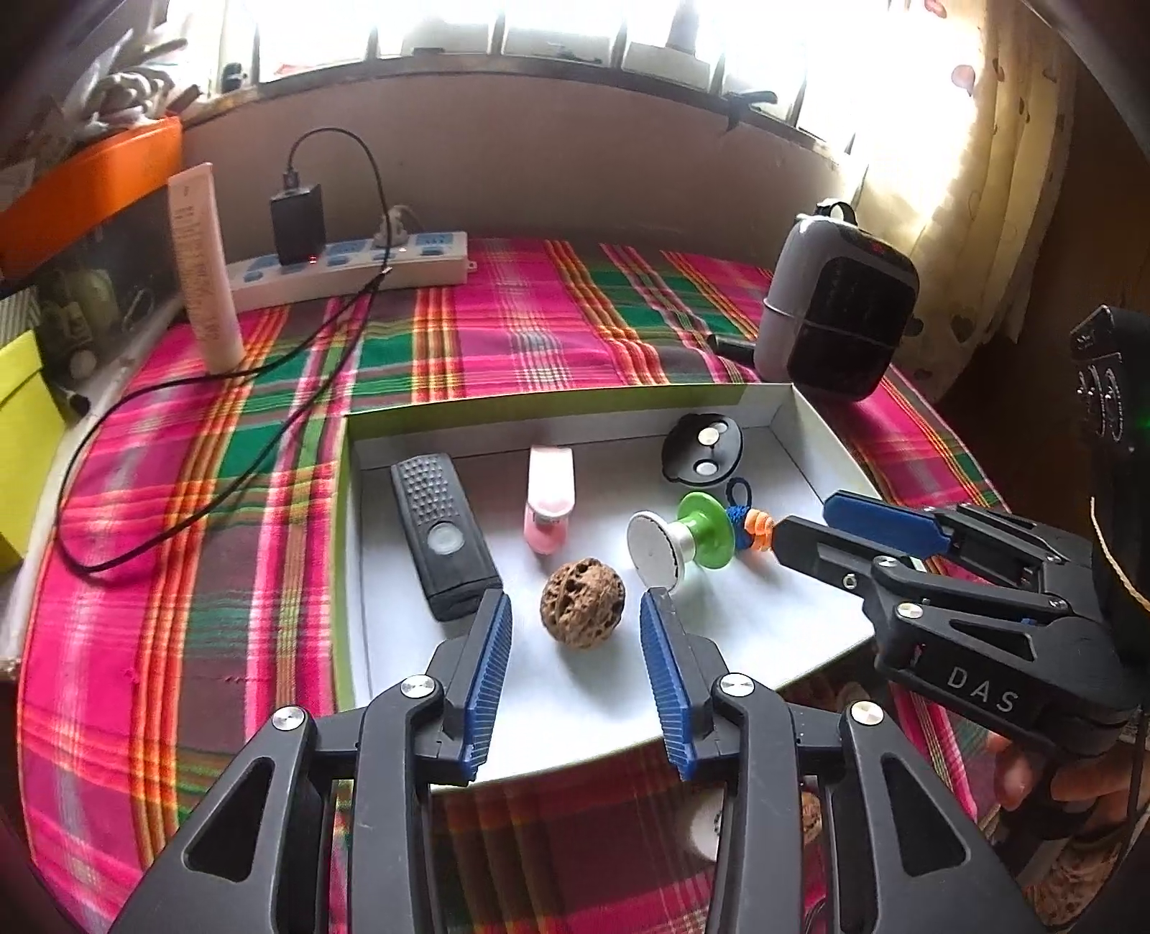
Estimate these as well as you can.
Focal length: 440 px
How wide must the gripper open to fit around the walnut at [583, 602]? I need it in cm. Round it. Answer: About 3 cm.
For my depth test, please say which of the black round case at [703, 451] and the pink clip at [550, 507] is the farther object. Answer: The black round case.
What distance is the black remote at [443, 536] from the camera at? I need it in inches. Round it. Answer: About 6 in.
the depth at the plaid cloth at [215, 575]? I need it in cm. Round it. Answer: About 14 cm.
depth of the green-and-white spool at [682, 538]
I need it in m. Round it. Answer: About 0.16 m.
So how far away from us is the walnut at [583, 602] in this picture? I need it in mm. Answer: About 139 mm.
